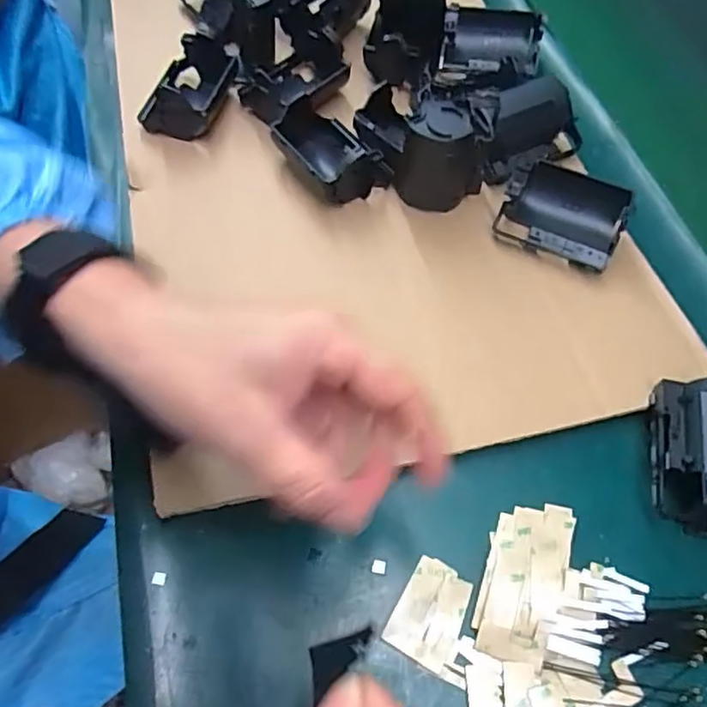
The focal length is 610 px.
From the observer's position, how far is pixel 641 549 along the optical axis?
0.295 metres

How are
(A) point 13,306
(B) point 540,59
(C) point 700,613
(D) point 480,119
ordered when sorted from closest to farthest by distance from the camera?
(A) point 13,306 < (C) point 700,613 < (D) point 480,119 < (B) point 540,59

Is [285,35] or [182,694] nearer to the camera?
[182,694]

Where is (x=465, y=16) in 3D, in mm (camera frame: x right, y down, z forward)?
(86, -257, 469)

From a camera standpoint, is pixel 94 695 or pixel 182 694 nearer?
pixel 182 694

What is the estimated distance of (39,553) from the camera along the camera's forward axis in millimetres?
384

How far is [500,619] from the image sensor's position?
0.887ft

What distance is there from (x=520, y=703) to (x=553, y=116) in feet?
1.106

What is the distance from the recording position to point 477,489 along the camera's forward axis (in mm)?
307

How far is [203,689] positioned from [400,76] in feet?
1.318

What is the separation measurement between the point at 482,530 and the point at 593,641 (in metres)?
0.065

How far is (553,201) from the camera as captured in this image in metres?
0.389

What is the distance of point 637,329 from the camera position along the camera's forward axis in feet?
1.129

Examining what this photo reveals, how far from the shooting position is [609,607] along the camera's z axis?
27.3cm

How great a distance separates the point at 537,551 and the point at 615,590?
37 millimetres

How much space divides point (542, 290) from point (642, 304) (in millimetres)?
56

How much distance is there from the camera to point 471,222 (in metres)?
0.387

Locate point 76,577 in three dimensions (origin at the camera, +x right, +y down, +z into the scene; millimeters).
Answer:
(-174, 141, 386)

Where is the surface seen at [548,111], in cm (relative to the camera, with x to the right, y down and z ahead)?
(12.5, -15.5, 39.3)

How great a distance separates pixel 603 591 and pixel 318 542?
13.1 cm

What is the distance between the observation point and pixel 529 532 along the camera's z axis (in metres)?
0.292

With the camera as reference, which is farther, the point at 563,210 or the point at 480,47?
the point at 480,47

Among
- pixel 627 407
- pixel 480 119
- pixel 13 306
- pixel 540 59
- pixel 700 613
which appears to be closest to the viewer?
pixel 13 306
